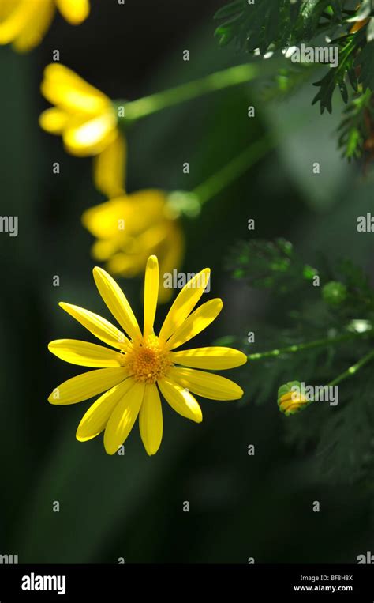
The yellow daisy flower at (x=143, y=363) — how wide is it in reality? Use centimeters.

4.8 cm.

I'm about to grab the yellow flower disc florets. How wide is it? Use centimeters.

1.1 cm.

